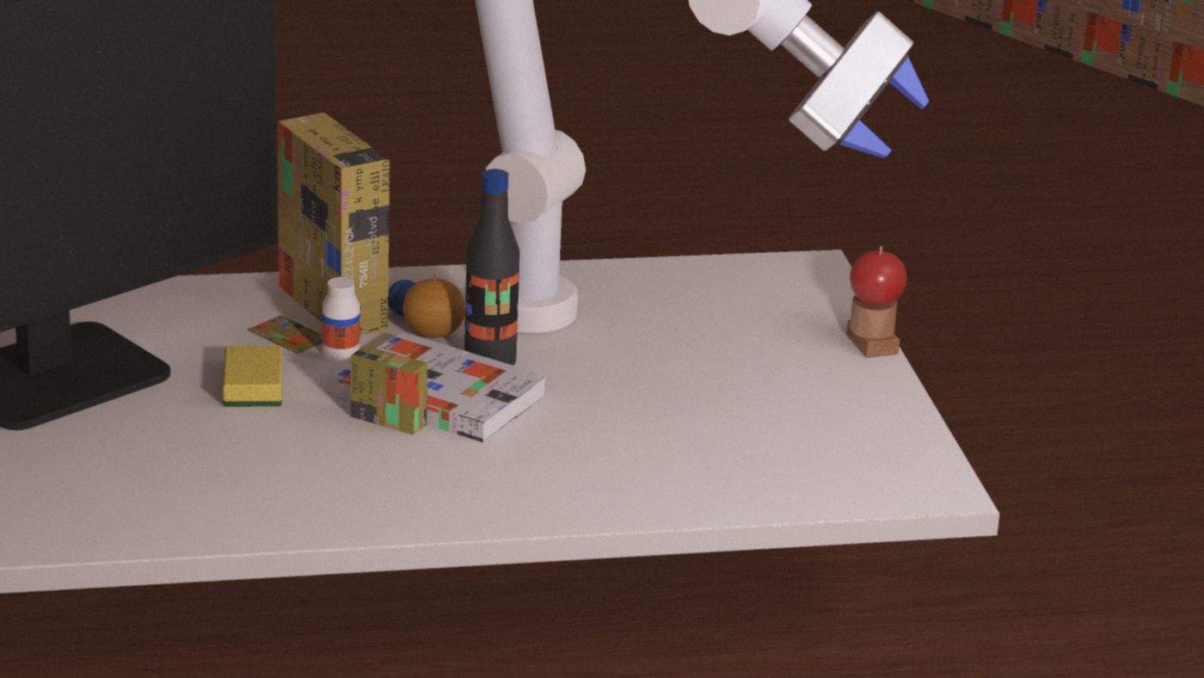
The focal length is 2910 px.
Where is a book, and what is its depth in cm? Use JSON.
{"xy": [463, 387], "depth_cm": 321.3}
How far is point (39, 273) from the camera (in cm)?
317.2
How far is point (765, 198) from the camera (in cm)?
552.4
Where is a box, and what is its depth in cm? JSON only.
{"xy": [333, 216], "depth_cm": 330.8}
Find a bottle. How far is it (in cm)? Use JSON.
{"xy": [493, 275], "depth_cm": 325.0}
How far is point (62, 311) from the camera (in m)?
3.215
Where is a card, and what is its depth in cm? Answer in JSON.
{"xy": [288, 334], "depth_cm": 336.5}
